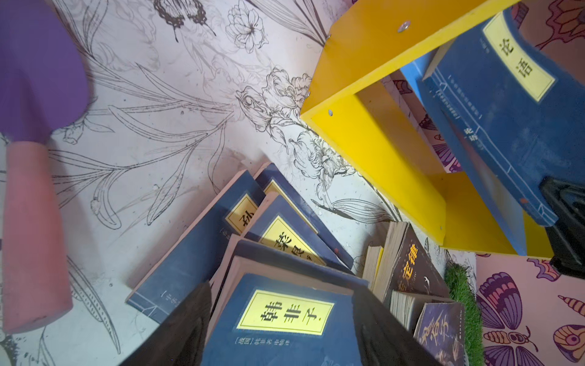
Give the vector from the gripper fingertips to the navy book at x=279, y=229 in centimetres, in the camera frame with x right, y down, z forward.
-0.1, -0.5, 10.4
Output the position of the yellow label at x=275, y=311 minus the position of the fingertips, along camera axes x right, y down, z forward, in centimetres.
-0.4, 4.6, 6.6
